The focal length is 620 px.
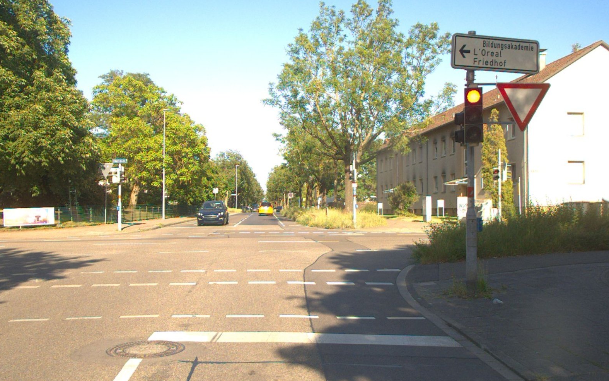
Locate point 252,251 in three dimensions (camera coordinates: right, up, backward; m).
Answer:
(-1.54, -1.71, -18.40)

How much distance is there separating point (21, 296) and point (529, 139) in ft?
108

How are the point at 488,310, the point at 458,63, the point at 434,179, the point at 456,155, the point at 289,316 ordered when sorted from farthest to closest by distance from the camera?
the point at 434,179
the point at 456,155
the point at 458,63
the point at 488,310
the point at 289,316

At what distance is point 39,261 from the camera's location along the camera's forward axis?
16.1 meters

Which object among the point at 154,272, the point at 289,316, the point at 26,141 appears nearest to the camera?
the point at 289,316

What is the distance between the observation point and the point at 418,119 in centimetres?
4216

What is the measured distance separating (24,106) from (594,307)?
28.5 metres

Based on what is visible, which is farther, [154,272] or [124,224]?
[124,224]

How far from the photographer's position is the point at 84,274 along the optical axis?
12801 mm

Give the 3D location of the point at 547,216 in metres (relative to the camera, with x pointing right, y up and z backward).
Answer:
(6.13, -0.62, -15.93)

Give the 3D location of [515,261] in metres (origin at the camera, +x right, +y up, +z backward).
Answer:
(4.29, -1.38, -12.84)

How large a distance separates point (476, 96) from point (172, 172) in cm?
2752

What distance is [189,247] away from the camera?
19.8 meters

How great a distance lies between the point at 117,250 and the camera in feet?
63.5

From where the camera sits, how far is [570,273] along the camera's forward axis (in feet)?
35.4

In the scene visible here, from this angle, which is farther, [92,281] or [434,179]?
[434,179]

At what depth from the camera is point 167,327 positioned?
717 centimetres

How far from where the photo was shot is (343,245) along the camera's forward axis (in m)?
20.3

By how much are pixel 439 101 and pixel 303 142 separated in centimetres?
2749

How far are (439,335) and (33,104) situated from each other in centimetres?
2822

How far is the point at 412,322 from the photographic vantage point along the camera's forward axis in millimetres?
7818

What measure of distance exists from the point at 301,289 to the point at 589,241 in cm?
767

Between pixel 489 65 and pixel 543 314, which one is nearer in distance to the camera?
pixel 543 314
